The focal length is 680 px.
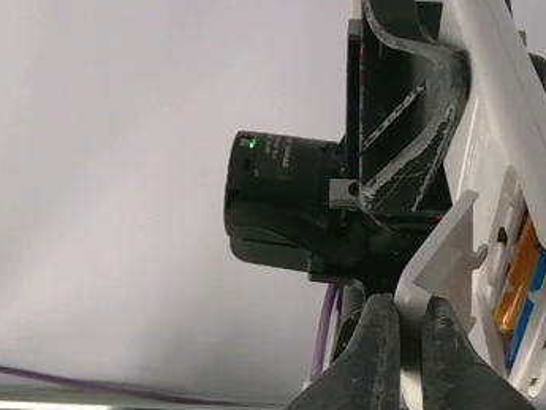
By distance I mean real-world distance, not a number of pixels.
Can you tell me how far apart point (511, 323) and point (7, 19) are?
0.700 meters

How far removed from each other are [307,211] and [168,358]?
56.4cm

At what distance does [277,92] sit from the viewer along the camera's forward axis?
725 mm

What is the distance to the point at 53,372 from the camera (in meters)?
0.907

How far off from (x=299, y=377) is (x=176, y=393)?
15.8cm

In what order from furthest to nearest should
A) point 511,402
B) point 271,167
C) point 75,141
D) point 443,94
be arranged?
point 75,141, point 271,167, point 443,94, point 511,402

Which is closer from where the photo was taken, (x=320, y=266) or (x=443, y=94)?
(x=443, y=94)

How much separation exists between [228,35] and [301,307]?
0.321 metres

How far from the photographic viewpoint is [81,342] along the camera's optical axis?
88.4 cm

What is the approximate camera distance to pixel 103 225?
0.817 metres

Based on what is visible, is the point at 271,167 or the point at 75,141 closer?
the point at 271,167

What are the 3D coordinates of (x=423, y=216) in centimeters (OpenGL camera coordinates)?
(5.8, -0.4, -25.8)

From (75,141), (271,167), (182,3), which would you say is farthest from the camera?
(75,141)

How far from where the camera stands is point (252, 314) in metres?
0.834

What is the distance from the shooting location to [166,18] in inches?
28.15

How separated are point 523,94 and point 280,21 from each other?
561mm

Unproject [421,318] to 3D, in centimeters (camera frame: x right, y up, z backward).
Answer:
(2.8, -2.1, -12.4)

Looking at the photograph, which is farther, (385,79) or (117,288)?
(117,288)

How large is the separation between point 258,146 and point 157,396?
606 mm

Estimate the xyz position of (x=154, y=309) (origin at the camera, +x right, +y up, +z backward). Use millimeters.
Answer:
(-135, -125, -850)

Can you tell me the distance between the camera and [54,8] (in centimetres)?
73.1

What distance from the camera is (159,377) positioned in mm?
889

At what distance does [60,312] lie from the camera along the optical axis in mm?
870
